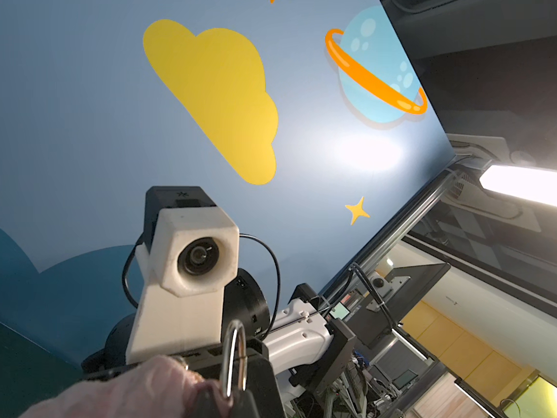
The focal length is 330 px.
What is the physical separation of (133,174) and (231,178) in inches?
7.57

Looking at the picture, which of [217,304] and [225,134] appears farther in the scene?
[225,134]

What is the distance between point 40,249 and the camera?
1.792ft

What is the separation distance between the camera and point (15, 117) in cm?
48.0

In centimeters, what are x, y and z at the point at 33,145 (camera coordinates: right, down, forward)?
(-41.9, -10.2, 50.1)

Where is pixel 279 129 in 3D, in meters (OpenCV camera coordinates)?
(-0.004, -0.150, 0.672)

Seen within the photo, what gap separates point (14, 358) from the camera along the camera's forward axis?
474mm

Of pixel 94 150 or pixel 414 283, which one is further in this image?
pixel 414 283

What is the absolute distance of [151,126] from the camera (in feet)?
1.872

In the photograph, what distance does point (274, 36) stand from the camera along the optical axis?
615 mm

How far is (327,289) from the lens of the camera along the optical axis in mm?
817

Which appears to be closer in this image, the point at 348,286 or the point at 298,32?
the point at 298,32

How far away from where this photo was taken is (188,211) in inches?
5.88

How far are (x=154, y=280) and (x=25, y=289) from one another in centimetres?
59.1

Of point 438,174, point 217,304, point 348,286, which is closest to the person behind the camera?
point 217,304

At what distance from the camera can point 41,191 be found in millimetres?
524

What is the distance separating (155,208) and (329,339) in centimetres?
35.3

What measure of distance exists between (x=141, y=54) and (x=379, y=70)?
0.474 meters

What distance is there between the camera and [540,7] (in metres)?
1.695

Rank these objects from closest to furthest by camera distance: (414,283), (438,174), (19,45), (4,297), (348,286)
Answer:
(19,45)
(4,297)
(414,283)
(348,286)
(438,174)

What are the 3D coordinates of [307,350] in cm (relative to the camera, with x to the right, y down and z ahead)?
(3.3, 17.0, 42.9)

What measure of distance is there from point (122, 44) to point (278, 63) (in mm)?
282

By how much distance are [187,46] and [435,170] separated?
630mm
